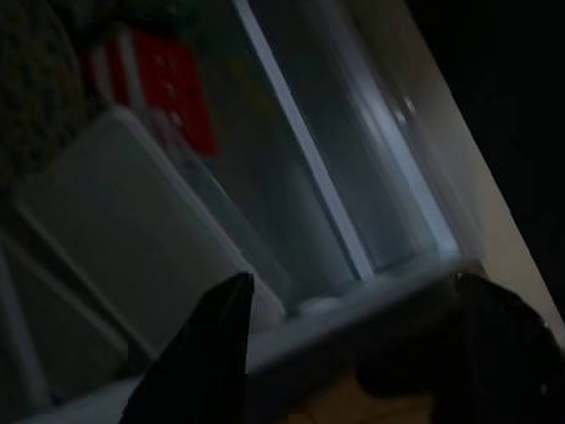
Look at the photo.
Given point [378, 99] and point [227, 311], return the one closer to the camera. point [227, 311]
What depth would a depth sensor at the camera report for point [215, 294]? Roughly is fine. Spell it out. ten centimetres
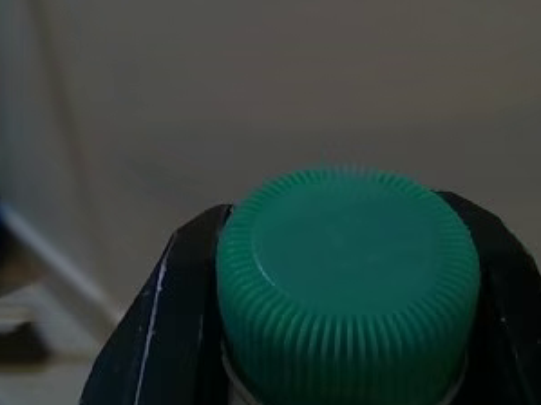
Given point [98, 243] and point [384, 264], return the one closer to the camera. point [384, 264]
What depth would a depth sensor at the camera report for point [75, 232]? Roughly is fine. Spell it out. one hundred three centimetres
